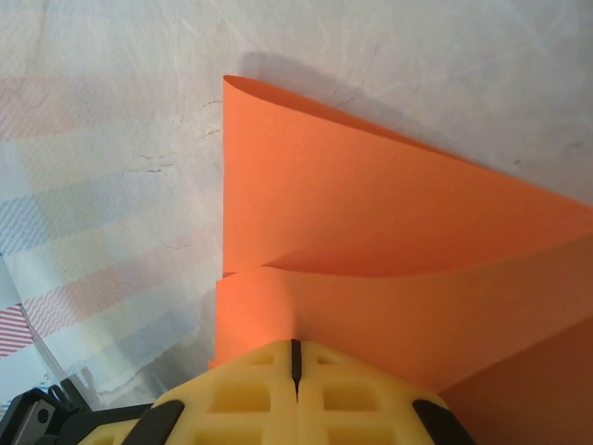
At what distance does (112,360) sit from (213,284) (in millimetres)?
191

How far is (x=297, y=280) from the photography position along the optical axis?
0.085 meters

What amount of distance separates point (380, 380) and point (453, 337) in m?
0.016

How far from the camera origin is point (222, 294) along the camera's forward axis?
0.360 feet

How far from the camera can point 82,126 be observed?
0.481 feet

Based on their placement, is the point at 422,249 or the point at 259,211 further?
the point at 259,211

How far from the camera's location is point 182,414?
5.9 cm

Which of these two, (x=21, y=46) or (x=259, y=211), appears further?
(x=21, y=46)

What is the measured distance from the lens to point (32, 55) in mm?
157

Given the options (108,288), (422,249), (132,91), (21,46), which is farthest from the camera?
(108,288)

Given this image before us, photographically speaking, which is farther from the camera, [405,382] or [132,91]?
[132,91]

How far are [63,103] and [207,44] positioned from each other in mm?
107

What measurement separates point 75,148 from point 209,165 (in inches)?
3.99

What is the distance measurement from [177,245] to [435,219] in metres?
0.091

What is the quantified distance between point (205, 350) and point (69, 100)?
11.4 centimetres

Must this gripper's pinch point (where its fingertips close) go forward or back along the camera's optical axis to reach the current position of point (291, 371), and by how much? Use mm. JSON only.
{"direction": "back", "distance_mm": 20}

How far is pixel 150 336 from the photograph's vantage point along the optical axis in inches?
7.03

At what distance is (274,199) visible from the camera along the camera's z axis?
0.081m

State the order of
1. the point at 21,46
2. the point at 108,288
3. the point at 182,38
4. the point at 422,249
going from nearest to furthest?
the point at 422,249, the point at 182,38, the point at 21,46, the point at 108,288

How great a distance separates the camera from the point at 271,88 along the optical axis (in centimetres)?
7.2

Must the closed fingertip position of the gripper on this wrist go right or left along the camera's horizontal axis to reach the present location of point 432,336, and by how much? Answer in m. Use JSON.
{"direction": "right", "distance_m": 0.024}

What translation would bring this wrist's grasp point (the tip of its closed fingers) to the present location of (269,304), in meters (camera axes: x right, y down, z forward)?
(-0.008, -0.014, 0.004)

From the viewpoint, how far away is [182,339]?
0.494ft

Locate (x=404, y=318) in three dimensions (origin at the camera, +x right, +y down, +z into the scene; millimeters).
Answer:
(21, 18, 68)

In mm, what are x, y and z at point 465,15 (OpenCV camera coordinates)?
(22, -27, 46)

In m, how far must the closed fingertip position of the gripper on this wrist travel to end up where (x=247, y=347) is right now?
0.023

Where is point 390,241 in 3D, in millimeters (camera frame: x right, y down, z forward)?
(18, 3, 65)
